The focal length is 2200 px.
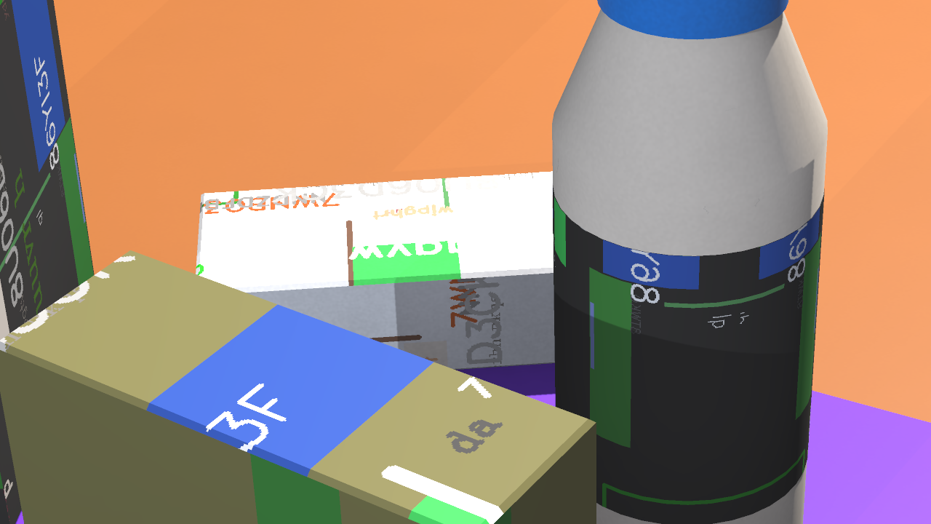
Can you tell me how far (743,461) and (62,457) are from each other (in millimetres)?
115

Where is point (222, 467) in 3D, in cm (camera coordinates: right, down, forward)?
(-3.3, 2.8, 30.3)

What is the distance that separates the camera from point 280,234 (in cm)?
44.3

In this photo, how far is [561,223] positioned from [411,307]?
7.7 cm

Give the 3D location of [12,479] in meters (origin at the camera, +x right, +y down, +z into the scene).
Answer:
(-0.082, 0.039, 0.401)

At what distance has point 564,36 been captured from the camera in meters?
0.563

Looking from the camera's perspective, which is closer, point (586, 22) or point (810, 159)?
point (810, 159)

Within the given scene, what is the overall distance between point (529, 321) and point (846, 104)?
0.432ft

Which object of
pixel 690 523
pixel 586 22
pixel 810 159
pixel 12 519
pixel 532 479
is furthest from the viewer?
pixel 586 22

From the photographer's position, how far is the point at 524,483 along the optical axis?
0.950ft

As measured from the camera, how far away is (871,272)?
1.529 ft

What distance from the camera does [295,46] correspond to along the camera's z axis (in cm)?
56.3

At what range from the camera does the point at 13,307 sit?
0.398m

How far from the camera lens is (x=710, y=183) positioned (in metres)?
0.339

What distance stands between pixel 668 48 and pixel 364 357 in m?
0.068

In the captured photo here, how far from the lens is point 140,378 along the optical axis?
1.025 ft

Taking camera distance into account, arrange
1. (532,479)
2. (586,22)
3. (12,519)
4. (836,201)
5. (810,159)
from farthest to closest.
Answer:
1. (586,22)
2. (836,201)
3. (12,519)
4. (810,159)
5. (532,479)

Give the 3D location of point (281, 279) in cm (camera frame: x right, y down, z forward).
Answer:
(-3.6, 0.3, 42.9)

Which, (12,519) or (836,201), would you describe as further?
(836,201)

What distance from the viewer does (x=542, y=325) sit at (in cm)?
43.6

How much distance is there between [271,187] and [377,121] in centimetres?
3.8

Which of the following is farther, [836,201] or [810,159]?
[836,201]
